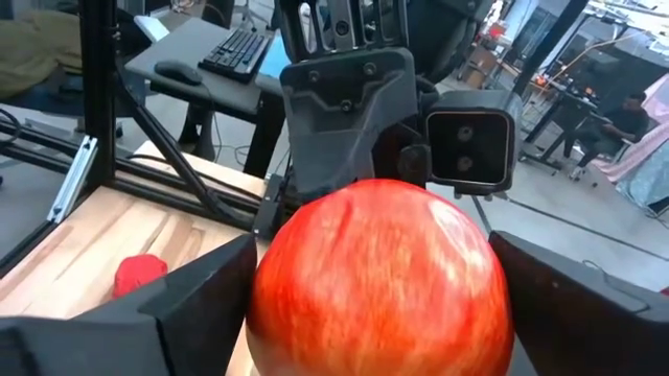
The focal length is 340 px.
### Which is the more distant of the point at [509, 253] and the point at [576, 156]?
The point at [576, 156].

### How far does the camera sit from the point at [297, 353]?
7.9 centimeters.

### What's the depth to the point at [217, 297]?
7.8 centimeters.

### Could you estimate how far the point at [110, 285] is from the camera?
50.4 centimeters.

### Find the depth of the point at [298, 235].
9.0 centimeters.

